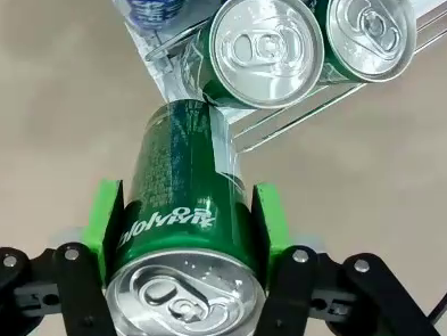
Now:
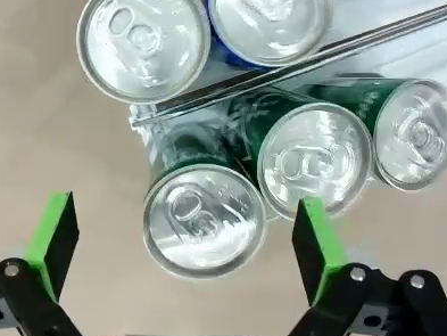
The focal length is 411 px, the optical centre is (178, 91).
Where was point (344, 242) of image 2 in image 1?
[365, 159]
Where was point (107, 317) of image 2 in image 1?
hidden
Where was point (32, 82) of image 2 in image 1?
[41, 45]
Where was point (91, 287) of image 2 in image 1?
hidden
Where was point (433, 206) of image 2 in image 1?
[444, 115]
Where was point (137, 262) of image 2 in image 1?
hidden
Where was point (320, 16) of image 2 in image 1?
out of view
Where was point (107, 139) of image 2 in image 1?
[121, 88]
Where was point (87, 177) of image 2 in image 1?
[106, 129]
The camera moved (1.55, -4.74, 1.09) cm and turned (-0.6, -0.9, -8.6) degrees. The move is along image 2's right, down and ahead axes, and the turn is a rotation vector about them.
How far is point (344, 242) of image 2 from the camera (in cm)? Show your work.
Match in image 1: (365, 159)
Lens distortion: too large to triangulate
Depth ~ 30.6 cm
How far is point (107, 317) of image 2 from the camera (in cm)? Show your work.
Match in image 1: hidden, so can't triangulate
Depth ~ 30.7 cm
